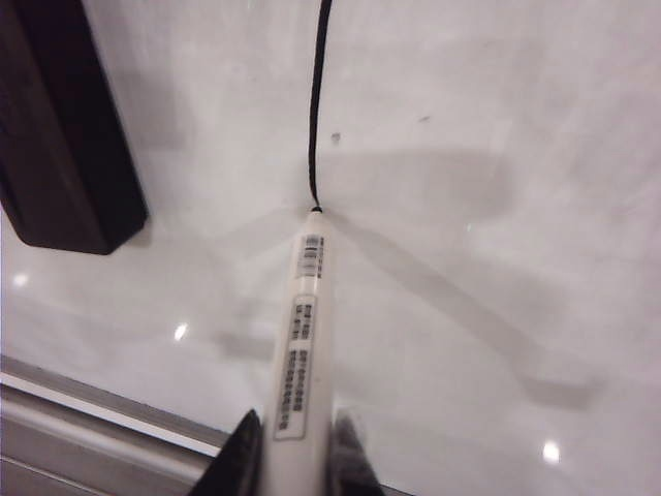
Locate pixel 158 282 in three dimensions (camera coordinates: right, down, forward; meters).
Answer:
(-0.092, 0.019, 0.244)

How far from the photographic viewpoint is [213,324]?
0.826 ft

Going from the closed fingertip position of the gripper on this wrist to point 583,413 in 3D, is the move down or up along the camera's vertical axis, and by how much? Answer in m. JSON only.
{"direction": "down", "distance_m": 0.041}

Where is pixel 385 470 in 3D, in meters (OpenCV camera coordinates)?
(0.030, 0.138, 0.291)

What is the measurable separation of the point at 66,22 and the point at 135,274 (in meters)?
0.125

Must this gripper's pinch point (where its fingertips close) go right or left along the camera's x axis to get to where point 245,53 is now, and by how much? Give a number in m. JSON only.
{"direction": "left", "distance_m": 0.022}

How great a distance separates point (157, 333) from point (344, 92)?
0.182 meters

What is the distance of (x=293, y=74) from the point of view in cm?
16.2

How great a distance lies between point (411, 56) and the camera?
14.9 centimetres

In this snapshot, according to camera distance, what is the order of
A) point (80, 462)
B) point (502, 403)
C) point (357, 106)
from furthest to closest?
point (80, 462)
point (502, 403)
point (357, 106)

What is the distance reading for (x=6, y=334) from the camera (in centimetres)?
31.4

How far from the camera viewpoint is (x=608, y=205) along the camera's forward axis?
160mm

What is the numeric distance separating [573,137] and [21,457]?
1.254ft

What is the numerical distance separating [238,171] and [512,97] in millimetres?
106

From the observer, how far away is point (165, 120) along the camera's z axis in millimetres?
186

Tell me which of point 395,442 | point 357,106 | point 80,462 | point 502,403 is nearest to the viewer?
point 357,106

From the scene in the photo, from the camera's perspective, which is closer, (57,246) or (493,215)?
(493,215)

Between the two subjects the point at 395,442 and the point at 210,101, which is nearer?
the point at 210,101

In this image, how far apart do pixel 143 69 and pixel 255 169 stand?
54 mm

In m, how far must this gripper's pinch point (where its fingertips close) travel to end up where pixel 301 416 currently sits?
0.003

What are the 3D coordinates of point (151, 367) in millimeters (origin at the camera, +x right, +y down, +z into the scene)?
(-114, 75, 291)

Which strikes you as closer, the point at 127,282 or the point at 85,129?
the point at 85,129

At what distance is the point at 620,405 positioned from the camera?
21.1 cm

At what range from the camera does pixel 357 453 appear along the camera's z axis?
0.084 meters

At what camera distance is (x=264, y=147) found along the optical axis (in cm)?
18.1

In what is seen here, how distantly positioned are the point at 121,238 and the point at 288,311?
10.8 centimetres

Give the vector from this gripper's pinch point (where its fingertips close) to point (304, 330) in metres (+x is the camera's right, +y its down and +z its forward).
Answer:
(0.001, -0.016, 0.023)
